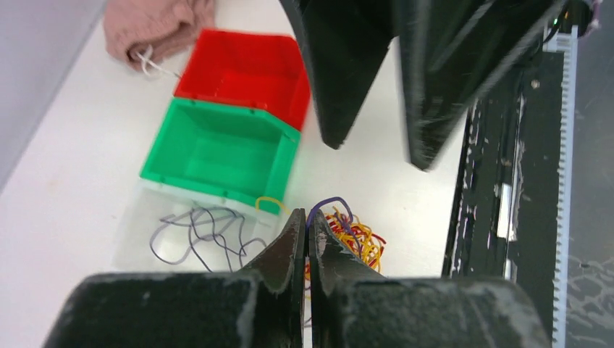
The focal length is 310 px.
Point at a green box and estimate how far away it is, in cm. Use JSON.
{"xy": [222, 151], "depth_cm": 48.1}
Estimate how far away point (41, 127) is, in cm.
55.3
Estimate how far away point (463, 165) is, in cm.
42.5
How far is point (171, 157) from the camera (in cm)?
44.1
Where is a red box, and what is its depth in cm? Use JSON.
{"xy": [244, 72], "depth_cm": 52.1}
